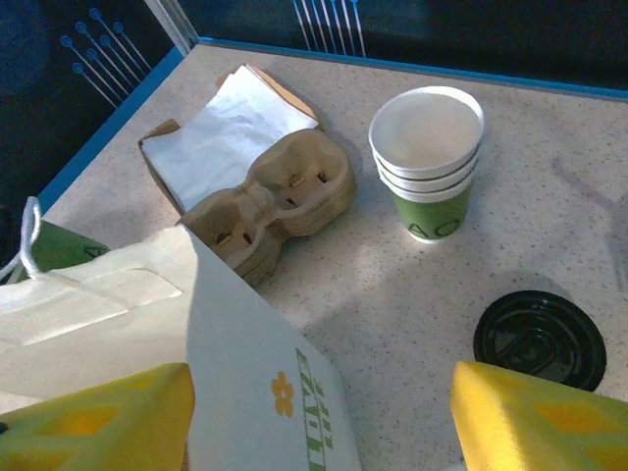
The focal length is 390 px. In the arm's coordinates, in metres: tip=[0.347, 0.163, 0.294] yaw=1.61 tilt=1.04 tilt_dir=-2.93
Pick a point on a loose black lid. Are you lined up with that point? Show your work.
Loose black lid: at (540, 338)
Spot straight below the gripper: (415, 450)
Error right in the image: about 0.113 m
Error up in the image: about 0.077 m
Image right, in the arm's axes = (cos(yaw), sin(yaw)) = (cos(1.61), sin(1.61)) = (-0.039, 0.999)
Image up, in the arm's axes = (-sin(yaw), cos(yaw)) = (-0.999, -0.039)
Move = error right * image right + error up * image up = 0.113 * (-0.039, 0.999) + 0.077 * (-0.999, -0.039) = (-0.081, 0.110) m
Goal = tip + move = (0.347, 0.163) + (-0.081, 0.110) = (0.266, 0.273) m
Length of the move = sqrt((-0.081)^2 + 0.110^2) = 0.137 m
Lined up (within 0.02 m)? 0.137 >= 0.02, so no
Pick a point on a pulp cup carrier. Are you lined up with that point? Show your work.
Pulp cup carrier: at (284, 191)
Spot straight below the gripper: (415, 450)
Error right in the image: about -0.112 m
Error up in the image: about 0.268 m
Image right, in the arm's axes = (cos(yaw), sin(yaw)) = (cos(1.61), sin(1.61)) = (-0.039, 0.999)
Image up, in the arm's axes = (-sin(yaw), cos(yaw)) = (-0.999, -0.039)
Move = error right * image right + error up * image up = -0.112 * (-0.039, 0.999) + 0.268 * (-0.999, -0.039) = (-0.263, -0.122) m
Goal = tip + move = (0.347, 0.163) + (-0.263, -0.122) = (0.084, 0.041) m
Length of the move = sqrt((-0.263)^2 + (-0.122)^2) = 0.290 m
Lined up (within 0.02 m)? 0.290 >= 0.02, so no
